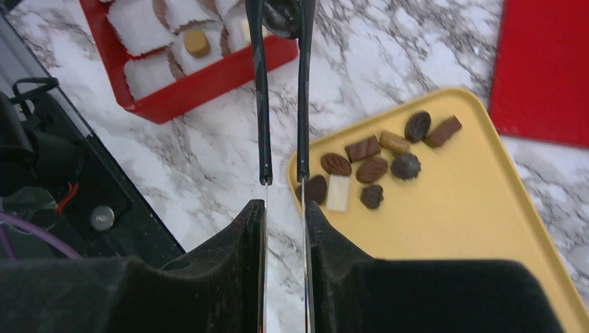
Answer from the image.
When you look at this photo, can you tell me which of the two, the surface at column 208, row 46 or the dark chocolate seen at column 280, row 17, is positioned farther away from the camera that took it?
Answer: My answer is the surface at column 208, row 46.
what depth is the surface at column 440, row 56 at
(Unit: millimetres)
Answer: About 338 millimetres from the camera.
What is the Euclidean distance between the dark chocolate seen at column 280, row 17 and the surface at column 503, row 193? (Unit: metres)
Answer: Roughly 0.292 metres.
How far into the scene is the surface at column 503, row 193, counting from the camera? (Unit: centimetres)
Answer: 31.2 centimetres, roughly.
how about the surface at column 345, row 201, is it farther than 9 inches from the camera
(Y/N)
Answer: Y
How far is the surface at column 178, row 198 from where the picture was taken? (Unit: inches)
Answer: 13.9 inches, roughly.
